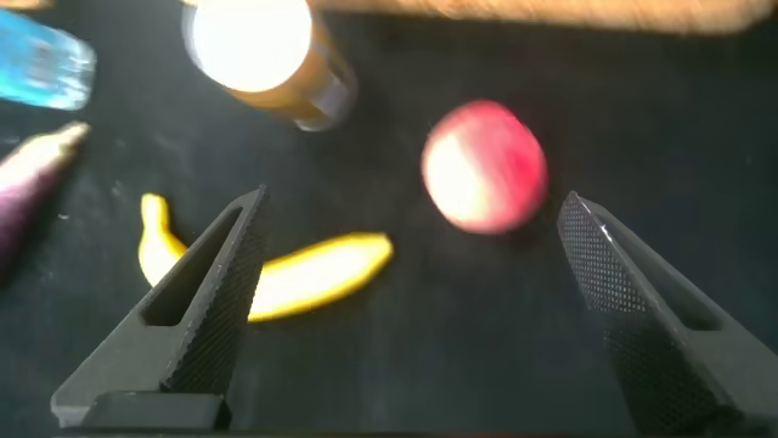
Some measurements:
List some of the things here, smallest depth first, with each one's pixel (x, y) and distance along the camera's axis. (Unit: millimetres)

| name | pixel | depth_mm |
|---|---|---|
| orange bottle | [278, 57] | 191 |
| red apple | [483, 169] | 204 |
| yellow banana | [327, 271] | 256 |
| blue plastic bottle | [40, 65] | 268 |

